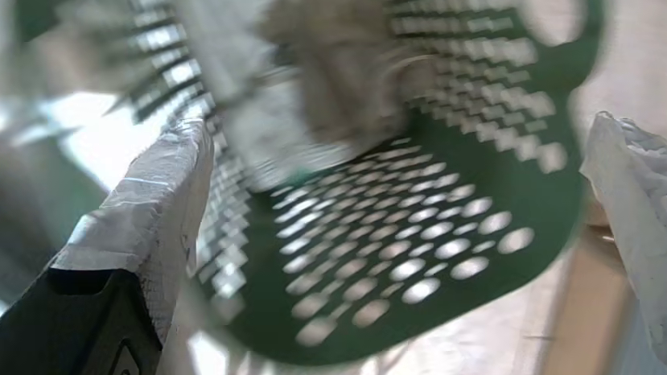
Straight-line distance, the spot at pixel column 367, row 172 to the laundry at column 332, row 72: 10.8 centimeters.
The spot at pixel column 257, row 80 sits 52.7 centimeters from the camera.
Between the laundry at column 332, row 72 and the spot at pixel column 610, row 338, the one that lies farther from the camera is the spot at pixel column 610, row 338.
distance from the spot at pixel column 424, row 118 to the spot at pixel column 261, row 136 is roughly 17.1 centimeters
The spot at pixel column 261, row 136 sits 54.5 centimeters from the camera.
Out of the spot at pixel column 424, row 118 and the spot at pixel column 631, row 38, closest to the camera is the spot at pixel column 424, row 118.
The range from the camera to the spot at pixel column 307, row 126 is 54.9 centimeters.
